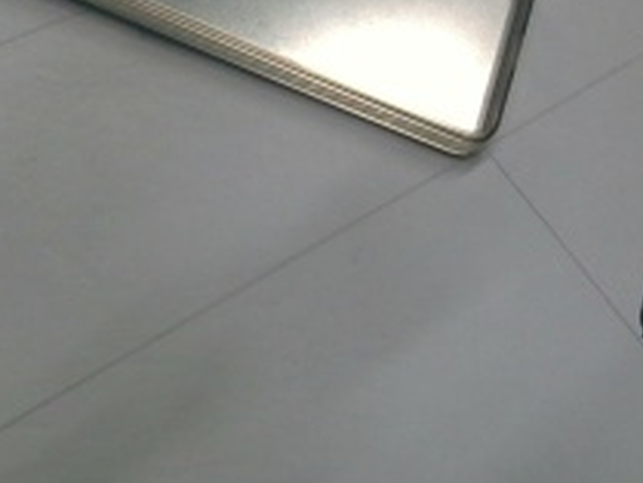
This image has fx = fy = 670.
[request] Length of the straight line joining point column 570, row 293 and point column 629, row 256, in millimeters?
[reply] 23 millimeters.
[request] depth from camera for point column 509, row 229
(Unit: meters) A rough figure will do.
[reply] 0.19 meters.
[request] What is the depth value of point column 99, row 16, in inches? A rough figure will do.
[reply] 7 inches.
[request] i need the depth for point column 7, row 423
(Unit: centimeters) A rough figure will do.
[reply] 14 centimeters.
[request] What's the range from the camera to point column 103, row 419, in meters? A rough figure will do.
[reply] 0.14 meters.
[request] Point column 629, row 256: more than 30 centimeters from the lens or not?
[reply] No.
